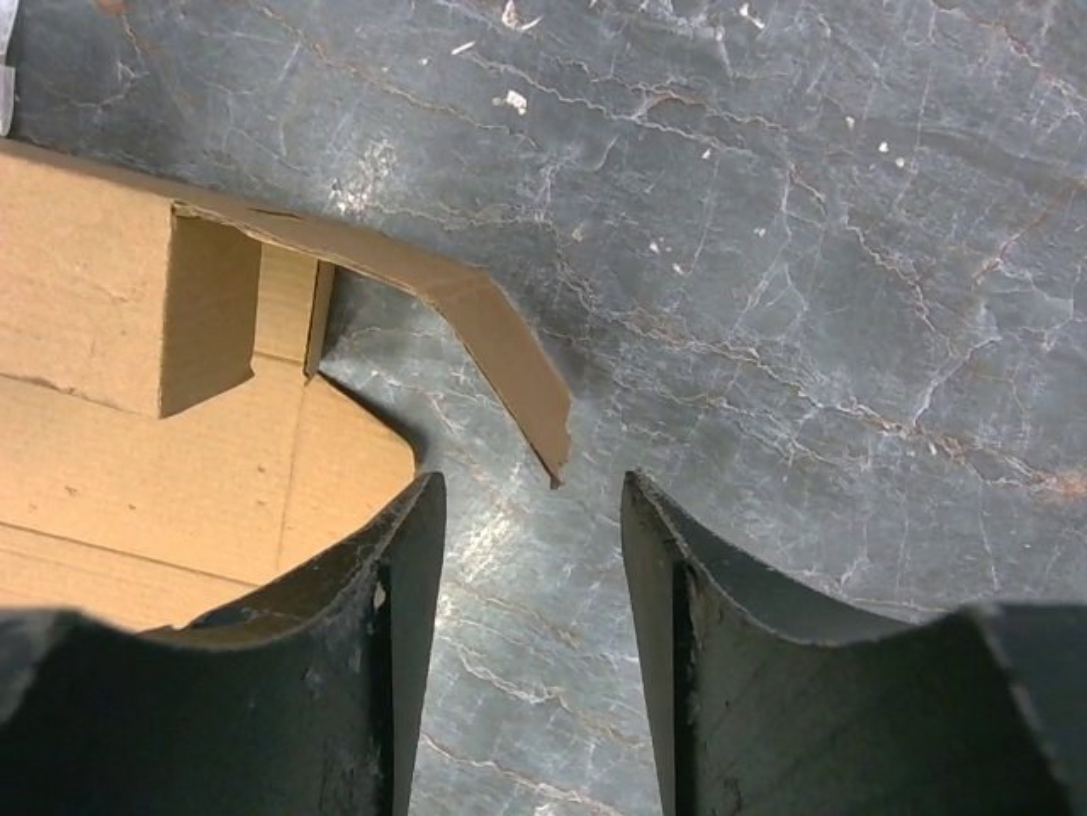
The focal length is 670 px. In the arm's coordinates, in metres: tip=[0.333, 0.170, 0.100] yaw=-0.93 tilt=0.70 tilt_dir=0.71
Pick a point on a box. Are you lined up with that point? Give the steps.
Box: pixel (182, 463)
Spot straight below the gripper: (543, 427)
Error right in the picture ≈ -0.135 m
Error up in the picture ≈ -0.018 m
Picture right, in the arm's axes = (cos(yaw), sin(yaw)) = (cos(-0.93), sin(-0.93)) = (0.598, -0.802)
Picture up, in the arm's axes = (-sin(yaw), cos(yaw)) = (0.802, 0.598)
Move = error right · picture right + error up · picture up = -0.135 · (0.598, -0.802) + (-0.018) · (0.802, 0.598) = (-0.095, 0.098) m
Target = tip + move = (0.333, 0.170) + (-0.095, 0.098) = (0.238, 0.268) m
Distance to move = √((-0.095)² + 0.098²) = 0.136 m
Lined up (within 0.02 m)? 0.136 ≥ 0.02, so no
